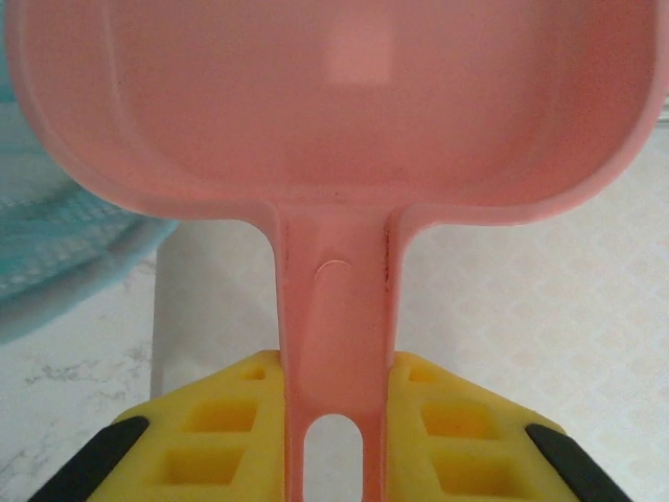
Prompt: State how much farther from the camera the spot at (194, 187) is than the spot at (348, 248).
Response: About 0.028 m

Prompt: Estimate, in the real 3D scene, the distance from the pan at (335, 106) to the spot at (348, 248).
Response: About 0.049 m

Prompt: Give me the depth of the spot at (652, 91).
Response: About 0.084 m

